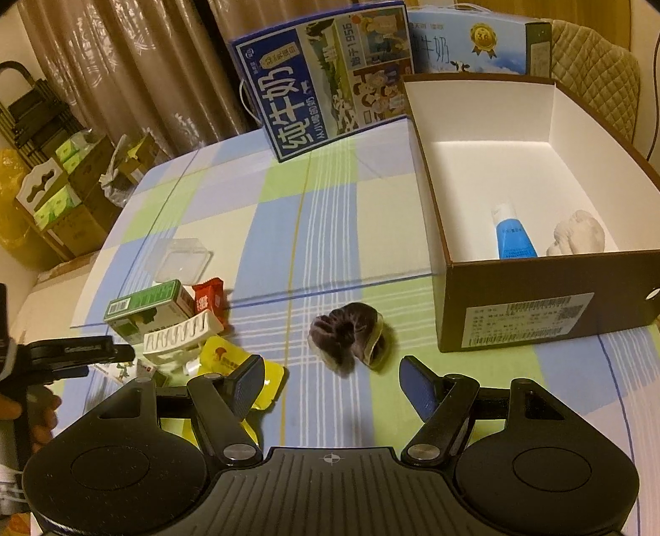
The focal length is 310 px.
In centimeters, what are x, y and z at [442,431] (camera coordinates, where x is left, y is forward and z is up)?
(-2.6, 6.3, -3.8)

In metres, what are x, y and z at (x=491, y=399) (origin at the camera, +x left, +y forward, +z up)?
(-0.049, 0.080, -0.039)

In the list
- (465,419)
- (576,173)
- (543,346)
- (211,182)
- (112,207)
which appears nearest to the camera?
(465,419)

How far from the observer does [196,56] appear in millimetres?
1138

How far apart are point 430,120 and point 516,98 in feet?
0.464

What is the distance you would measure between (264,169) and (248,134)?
18.7cm

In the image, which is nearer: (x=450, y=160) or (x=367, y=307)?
(x=367, y=307)

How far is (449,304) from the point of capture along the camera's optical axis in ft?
0.626

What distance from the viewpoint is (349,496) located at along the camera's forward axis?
0.144ft

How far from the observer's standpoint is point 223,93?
1.292 m

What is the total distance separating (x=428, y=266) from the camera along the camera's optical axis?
0.311 m

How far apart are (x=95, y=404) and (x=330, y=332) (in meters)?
0.325

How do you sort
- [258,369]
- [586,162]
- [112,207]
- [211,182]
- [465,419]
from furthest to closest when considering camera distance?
1. [112,207]
2. [211,182]
3. [586,162]
4. [258,369]
5. [465,419]

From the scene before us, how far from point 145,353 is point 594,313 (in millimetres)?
405

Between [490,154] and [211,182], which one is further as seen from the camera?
[211,182]

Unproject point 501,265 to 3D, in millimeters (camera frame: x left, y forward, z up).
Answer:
(-95, 156, 3)

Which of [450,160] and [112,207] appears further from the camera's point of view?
[112,207]

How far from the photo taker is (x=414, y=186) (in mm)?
394

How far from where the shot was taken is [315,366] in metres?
0.271

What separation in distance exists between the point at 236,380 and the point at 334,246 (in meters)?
0.269

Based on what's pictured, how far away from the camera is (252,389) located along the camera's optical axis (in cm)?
11.0

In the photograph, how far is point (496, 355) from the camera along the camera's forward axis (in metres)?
0.233

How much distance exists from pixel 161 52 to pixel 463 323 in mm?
1686
